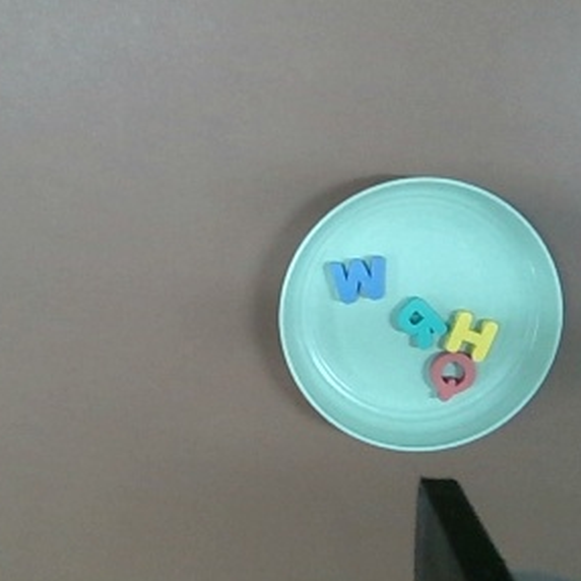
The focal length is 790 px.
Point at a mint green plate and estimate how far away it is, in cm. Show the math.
Pixel: (458, 250)
Edge pixels: (321, 413), (518, 216)
Apparent span = √((518 − 321)² + (413 − 216)²) = 279 px
True span ≈ 19.8 cm
Depth = focal length × true span / apparent span = 790 × 19.8 / 279 = 56.1 cm
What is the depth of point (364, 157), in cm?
56.9
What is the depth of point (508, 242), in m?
0.564
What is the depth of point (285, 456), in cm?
60.3
